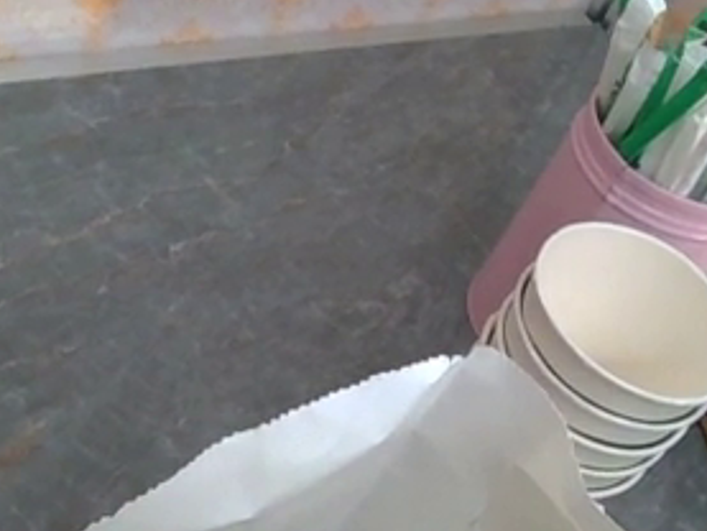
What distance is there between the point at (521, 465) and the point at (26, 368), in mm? 334 millimetres
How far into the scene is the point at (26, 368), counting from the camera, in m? 0.488 metres
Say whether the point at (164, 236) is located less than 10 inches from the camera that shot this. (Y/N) N
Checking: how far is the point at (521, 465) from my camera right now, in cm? 21.9 centimetres
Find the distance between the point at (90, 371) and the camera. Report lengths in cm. 49.9 centimetres
